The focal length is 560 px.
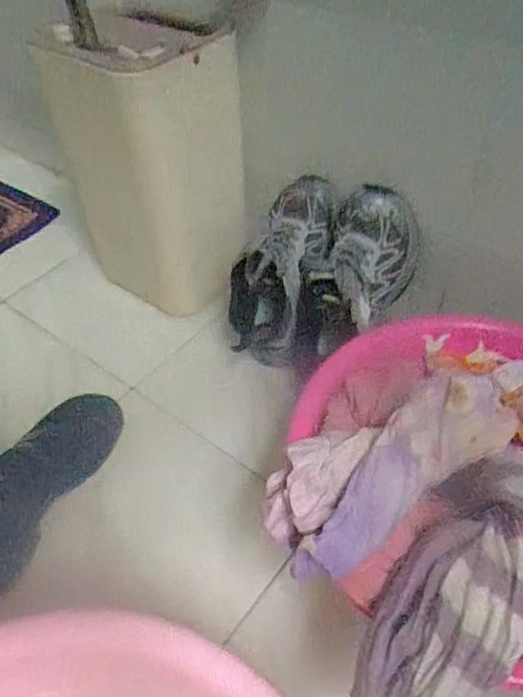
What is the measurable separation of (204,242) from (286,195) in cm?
71.6

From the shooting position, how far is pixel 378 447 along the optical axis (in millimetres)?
432

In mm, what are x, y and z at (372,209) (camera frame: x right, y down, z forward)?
(128, -160, 645)

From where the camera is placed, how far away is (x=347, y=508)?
1.333 feet

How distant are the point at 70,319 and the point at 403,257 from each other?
1.600ft

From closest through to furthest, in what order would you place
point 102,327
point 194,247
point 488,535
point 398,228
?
point 488,535 → point 398,228 → point 102,327 → point 194,247

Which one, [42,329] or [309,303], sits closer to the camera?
[309,303]

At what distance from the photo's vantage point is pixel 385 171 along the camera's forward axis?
2.127ft

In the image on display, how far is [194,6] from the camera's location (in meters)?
0.648

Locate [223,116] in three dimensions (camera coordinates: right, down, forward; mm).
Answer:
(-57, -350, 845)

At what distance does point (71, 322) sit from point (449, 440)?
59.0cm

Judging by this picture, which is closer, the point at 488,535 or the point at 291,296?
the point at 488,535

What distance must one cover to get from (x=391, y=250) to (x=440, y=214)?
0.079m

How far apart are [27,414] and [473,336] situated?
639mm

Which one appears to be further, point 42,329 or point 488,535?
point 42,329

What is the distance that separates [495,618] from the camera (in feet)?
1.208

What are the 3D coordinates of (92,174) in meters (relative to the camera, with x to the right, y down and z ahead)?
(-0.332, -0.343, 1.101)

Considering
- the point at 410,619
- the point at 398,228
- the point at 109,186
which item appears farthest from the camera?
the point at 109,186

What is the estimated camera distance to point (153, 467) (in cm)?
66.3

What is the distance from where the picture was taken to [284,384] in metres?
0.723

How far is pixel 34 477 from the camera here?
59.1cm

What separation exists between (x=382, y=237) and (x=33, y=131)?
724 millimetres

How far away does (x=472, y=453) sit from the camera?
0.475 m
